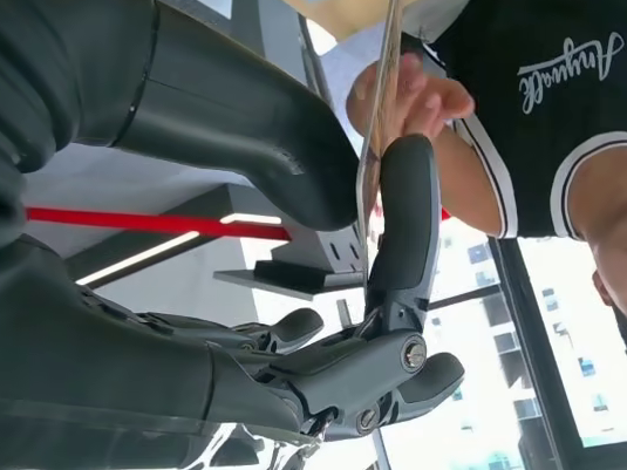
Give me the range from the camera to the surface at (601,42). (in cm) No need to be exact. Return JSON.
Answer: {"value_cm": 71}
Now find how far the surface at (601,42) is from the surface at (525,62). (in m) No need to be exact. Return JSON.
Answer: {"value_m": 0.11}
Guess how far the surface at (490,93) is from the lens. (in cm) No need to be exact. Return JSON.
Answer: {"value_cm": 79}
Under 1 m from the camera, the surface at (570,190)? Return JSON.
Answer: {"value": true}
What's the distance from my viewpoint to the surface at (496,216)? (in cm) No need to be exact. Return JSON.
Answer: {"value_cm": 81}
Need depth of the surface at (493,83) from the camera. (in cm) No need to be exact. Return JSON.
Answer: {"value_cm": 79}
